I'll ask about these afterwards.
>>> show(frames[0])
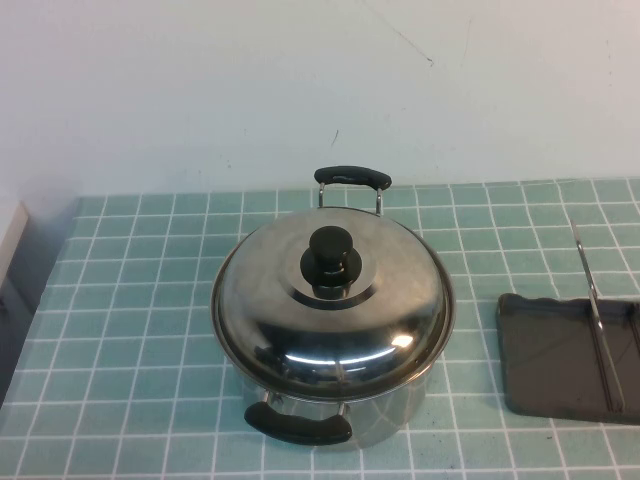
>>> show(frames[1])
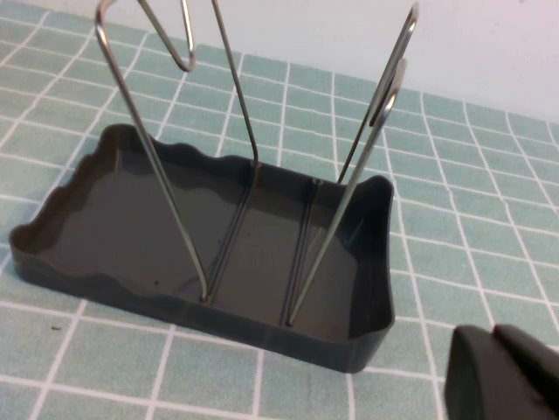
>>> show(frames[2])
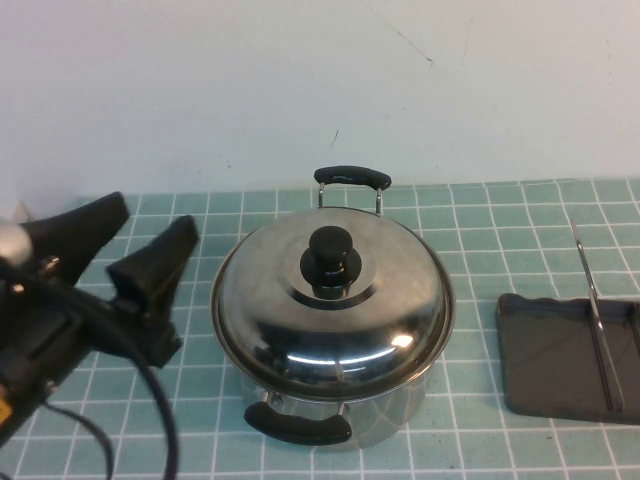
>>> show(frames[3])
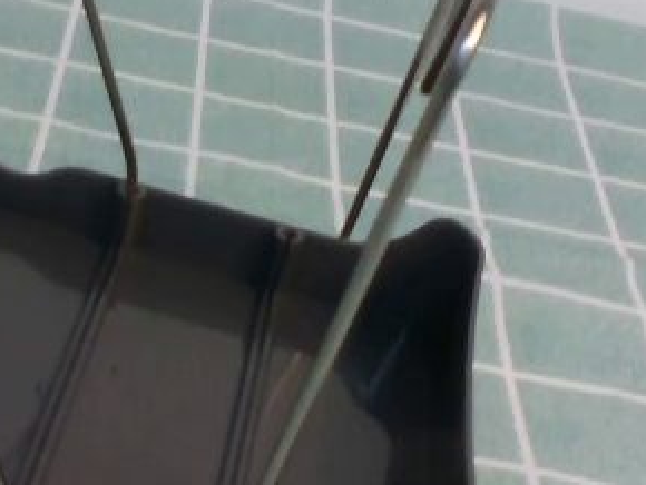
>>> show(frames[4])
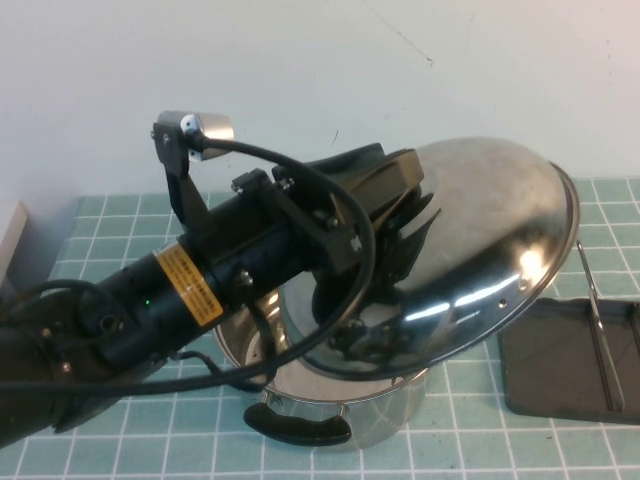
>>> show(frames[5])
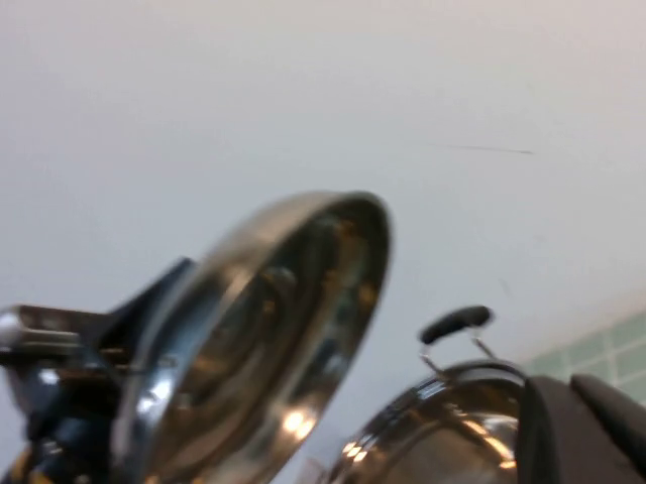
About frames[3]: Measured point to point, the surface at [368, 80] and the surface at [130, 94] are 11.1 centimeters apart.
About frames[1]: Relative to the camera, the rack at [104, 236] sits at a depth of 34.4 centimeters.
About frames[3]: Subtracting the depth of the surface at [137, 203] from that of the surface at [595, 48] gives 23.9 centimeters.
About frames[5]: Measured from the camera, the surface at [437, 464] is 56.4 centimeters away.
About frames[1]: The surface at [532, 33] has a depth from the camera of 60.4 centimeters.
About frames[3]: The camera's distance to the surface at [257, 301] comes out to 41.7 centimeters.
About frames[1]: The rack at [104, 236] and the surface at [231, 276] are 8.6 centimeters apart.
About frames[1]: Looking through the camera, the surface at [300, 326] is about 32.9 centimeters away.
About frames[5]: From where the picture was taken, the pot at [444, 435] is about 56.4 centimeters away.
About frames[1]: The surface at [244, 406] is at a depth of 28.2 centimeters.
